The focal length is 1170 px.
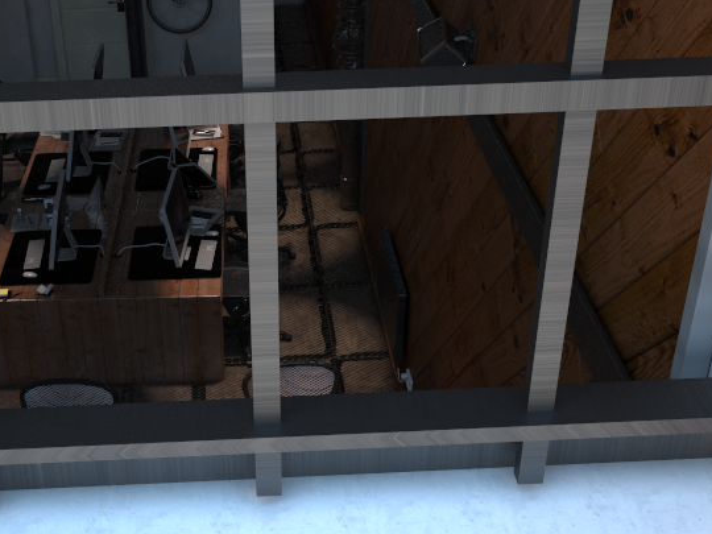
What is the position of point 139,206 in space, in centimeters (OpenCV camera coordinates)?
(-177, -49, 947)

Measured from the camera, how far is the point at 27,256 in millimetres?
8676

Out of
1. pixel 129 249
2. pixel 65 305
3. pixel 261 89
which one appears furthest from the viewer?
pixel 129 249

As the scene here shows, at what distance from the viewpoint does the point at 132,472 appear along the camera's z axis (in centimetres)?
277

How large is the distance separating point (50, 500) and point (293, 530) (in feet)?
1.95

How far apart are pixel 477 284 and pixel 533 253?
4.22 feet

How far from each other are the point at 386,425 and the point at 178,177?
6404 millimetres

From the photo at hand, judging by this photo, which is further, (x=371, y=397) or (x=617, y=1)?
(x=617, y=1)

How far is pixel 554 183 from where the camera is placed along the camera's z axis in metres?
2.42

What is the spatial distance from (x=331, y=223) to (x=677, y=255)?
761 cm

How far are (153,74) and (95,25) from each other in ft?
2.80

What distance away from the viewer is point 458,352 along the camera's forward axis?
6.56 metres

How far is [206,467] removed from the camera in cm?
279

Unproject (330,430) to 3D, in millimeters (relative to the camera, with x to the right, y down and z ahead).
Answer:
(-57, 366, 2603)

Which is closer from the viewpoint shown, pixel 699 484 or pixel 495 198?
pixel 699 484

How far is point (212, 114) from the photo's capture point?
2.22 meters

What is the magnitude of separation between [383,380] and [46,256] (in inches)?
106

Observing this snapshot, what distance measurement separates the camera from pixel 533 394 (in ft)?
8.73

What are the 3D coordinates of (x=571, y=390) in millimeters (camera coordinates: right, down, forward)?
(500, 290, 2758)

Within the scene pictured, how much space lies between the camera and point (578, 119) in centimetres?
234

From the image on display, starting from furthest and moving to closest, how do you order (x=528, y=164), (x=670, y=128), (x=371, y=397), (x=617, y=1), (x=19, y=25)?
(x=19, y=25) → (x=528, y=164) → (x=617, y=1) → (x=670, y=128) → (x=371, y=397)

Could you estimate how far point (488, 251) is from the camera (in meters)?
5.73

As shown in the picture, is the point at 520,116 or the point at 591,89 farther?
the point at 520,116
